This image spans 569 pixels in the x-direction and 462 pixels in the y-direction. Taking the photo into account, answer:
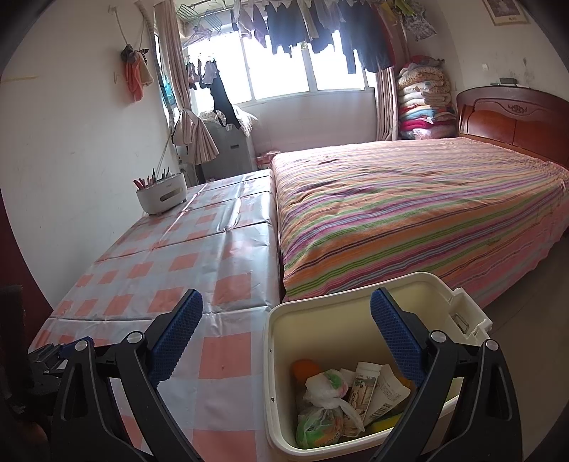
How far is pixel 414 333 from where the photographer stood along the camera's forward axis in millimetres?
68

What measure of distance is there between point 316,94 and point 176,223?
254.7 centimetres

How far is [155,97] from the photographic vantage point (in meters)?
1.211

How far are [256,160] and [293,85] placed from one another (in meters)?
1.128

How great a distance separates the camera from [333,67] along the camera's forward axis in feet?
7.234

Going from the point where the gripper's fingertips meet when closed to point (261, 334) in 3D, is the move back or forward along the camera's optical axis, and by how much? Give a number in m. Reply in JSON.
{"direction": "forward", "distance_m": 0.084}

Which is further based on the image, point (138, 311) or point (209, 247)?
point (209, 247)

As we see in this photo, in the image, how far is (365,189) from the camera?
1.677 feet

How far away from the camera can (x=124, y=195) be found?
0.899 m

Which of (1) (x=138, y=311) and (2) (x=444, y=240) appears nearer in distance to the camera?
(1) (x=138, y=311)

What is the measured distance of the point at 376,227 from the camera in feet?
1.185

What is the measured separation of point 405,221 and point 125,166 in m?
1.262

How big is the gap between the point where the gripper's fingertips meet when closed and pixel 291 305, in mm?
113

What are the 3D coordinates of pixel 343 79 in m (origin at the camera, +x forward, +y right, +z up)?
(2.295, 0.752, 2.023)

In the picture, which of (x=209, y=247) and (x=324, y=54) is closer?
(x=209, y=247)

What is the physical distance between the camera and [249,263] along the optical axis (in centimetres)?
34.1

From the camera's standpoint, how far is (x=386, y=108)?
224.6 centimetres

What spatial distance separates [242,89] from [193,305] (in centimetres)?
286.4

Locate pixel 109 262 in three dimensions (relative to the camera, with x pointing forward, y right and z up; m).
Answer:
(0.450, -0.480, -0.082)

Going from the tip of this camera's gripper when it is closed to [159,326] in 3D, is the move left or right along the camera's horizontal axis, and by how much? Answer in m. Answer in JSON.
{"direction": "left", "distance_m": 0.055}

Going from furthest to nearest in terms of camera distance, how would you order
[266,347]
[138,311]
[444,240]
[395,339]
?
1. [444,240]
2. [138,311]
3. [266,347]
4. [395,339]

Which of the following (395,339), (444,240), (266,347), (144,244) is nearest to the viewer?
(395,339)

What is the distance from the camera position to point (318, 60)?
84.84 inches

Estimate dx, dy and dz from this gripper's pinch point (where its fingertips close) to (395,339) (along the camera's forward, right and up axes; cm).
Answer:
(-5.1, 4.6, -1.0)

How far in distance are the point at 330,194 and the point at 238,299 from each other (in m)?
0.361

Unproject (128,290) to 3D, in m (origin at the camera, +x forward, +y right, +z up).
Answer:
(0.322, -0.295, -0.109)

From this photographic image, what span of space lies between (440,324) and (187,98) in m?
2.054
